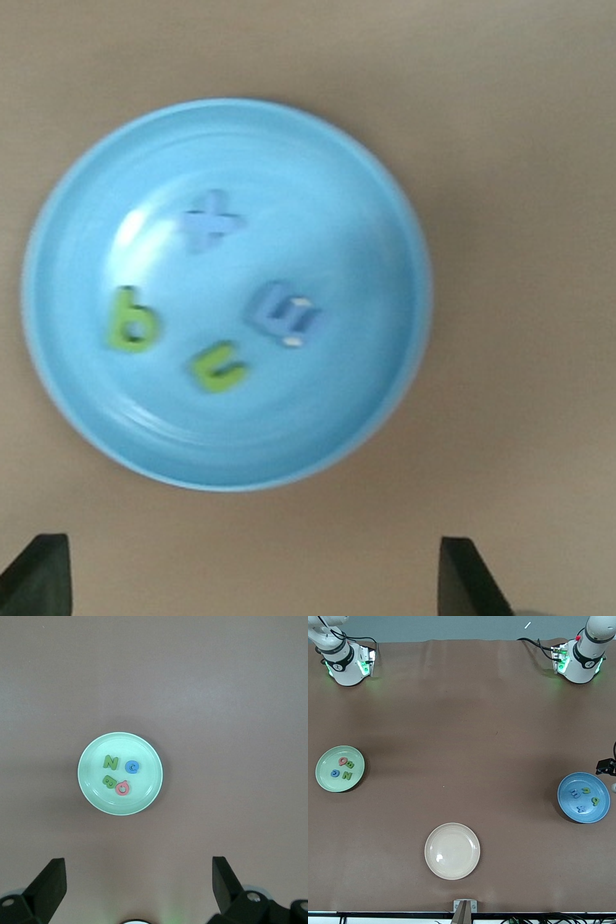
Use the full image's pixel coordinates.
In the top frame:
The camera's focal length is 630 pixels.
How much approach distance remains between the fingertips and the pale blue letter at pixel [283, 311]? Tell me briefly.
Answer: Roughly 17.9 cm ahead of the tips.
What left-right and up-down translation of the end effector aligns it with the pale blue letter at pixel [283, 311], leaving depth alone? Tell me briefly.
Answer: About 0.4 cm right and 6.0 cm up.
